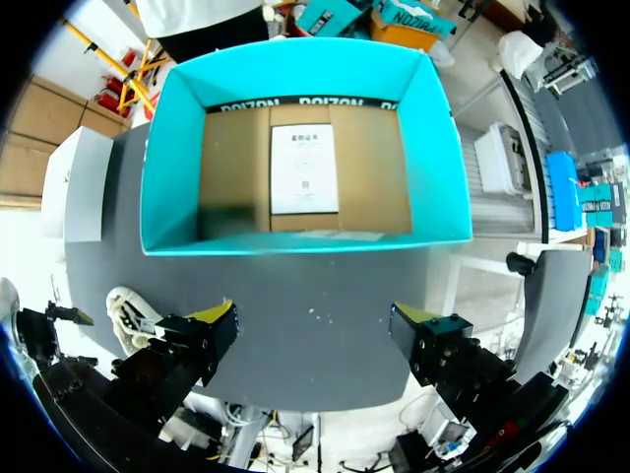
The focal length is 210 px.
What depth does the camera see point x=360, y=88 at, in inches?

The depth is 11.4 in.

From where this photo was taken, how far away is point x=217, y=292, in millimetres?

Somewhere near 348 mm.

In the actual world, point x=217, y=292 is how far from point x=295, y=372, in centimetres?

22.4 cm

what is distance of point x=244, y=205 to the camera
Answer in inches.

Approximately 13.5 in.

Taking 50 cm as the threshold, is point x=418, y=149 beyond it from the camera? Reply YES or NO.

NO

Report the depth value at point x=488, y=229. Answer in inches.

13.8 in.

